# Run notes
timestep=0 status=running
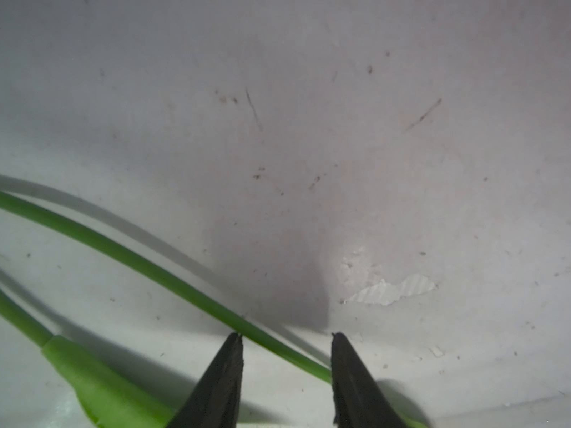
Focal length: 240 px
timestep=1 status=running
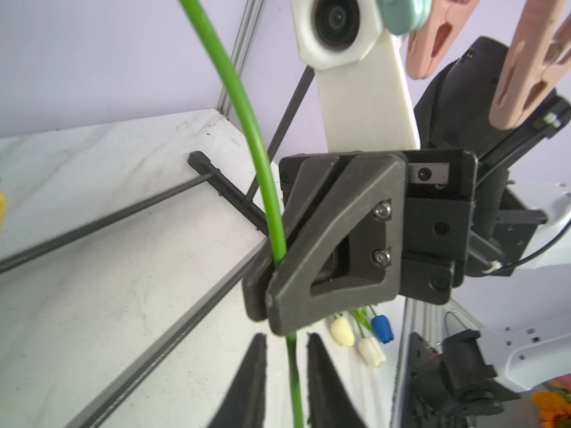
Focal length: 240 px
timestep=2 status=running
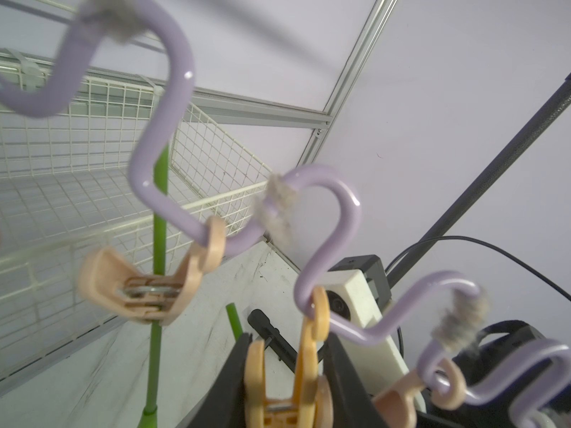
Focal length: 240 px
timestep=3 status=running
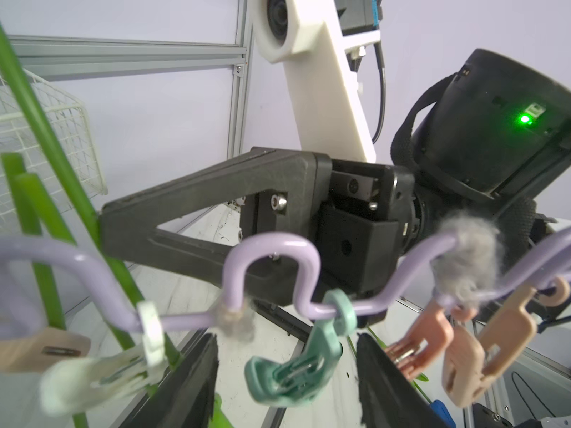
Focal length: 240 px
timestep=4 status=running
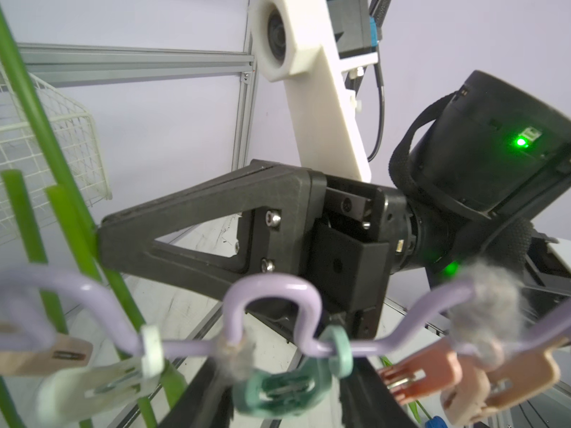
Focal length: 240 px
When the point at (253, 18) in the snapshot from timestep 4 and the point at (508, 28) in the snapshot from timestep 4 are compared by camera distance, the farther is the point at (508, 28) in the snapshot from timestep 4.
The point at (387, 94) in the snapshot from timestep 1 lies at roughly 0.112 meters from the camera.
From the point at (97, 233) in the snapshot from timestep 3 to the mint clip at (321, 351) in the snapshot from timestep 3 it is 0.089 meters.
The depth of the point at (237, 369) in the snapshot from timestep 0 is 0.073 meters.
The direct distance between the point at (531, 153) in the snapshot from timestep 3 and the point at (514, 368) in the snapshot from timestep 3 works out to 0.702 meters.
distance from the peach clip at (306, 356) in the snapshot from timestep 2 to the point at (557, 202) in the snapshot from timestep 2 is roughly 0.620 meters
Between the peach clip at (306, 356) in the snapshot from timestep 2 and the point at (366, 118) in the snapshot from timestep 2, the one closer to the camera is the peach clip at (306, 356) in the snapshot from timestep 2.
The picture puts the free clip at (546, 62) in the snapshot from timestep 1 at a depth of 0.112 meters.
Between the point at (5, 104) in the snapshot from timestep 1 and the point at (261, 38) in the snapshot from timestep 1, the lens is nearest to the point at (5, 104) in the snapshot from timestep 1.
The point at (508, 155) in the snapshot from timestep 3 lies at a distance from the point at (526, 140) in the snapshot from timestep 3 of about 0.009 meters.
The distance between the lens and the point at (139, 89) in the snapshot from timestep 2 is 0.223 meters.
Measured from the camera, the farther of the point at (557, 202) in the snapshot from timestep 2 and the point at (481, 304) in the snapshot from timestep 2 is the point at (557, 202) in the snapshot from timestep 2.
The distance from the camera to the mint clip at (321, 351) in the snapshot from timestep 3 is 0.088 meters.
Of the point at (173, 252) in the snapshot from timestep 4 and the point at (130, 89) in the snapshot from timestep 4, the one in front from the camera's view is the point at (173, 252) in the snapshot from timestep 4.
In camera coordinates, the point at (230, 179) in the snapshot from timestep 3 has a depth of 0.094 meters.
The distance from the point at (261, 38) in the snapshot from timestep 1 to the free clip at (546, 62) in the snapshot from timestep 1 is 0.665 meters.
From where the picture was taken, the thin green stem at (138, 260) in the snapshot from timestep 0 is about 0.089 meters away.
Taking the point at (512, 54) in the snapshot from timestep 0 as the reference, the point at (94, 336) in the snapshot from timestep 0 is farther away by 0.029 meters.
